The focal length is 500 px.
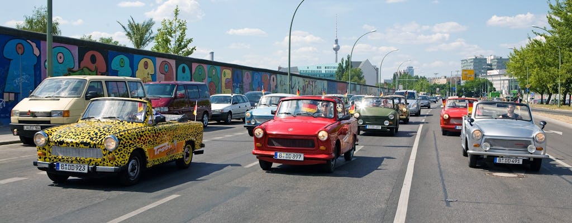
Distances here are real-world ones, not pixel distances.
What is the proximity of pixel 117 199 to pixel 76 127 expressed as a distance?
1733 millimetres

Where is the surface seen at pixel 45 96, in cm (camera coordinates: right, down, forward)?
(-684, -42, 1414)

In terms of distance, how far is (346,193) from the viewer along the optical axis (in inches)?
299

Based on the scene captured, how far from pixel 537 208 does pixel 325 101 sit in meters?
4.83

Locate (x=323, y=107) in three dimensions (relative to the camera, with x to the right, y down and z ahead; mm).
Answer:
(777, -88, 10406)

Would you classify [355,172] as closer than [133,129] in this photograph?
No

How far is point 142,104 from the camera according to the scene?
28.2 ft

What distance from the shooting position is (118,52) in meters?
26.0

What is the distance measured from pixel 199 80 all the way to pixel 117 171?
92.3ft

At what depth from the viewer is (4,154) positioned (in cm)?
1209

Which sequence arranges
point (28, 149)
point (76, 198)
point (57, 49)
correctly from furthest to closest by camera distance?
point (57, 49) → point (28, 149) → point (76, 198)

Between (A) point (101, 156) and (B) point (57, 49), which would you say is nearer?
(A) point (101, 156)

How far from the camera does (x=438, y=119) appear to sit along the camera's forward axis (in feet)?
103

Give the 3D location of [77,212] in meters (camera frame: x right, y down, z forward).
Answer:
(-2.59, 1.25, 6.17)

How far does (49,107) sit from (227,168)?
21.7 ft

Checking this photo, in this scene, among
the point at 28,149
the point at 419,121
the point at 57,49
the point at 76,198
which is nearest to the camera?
the point at 76,198

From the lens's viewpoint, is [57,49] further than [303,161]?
Yes

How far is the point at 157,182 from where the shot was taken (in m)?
8.41

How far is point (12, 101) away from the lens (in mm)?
19844

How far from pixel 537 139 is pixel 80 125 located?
8.46 meters

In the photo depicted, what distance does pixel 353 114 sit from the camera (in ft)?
38.3

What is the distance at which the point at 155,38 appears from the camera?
43.8 metres

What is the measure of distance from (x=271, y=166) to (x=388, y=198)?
3.32 m
